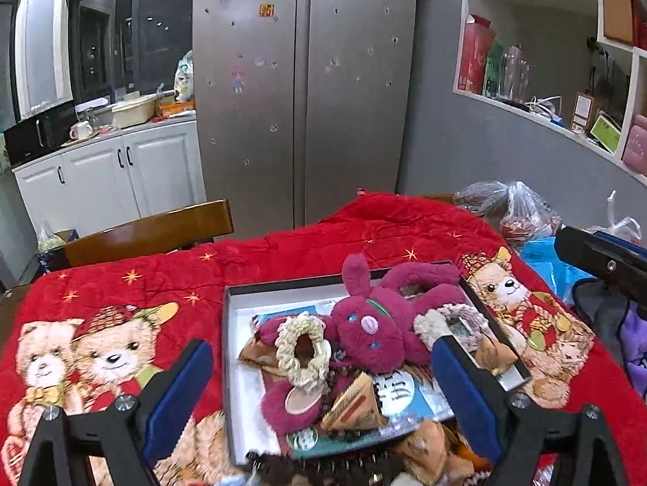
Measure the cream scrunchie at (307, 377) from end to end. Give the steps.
Physical span ~ 6.8 cm
Edges: (294, 316), (313, 389)
Apparent span = sqrt((313 - 294)**2 + (389 - 316)**2) = 75 px
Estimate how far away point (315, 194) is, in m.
1.320
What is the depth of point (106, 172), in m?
1.277
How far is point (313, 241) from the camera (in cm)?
49.0
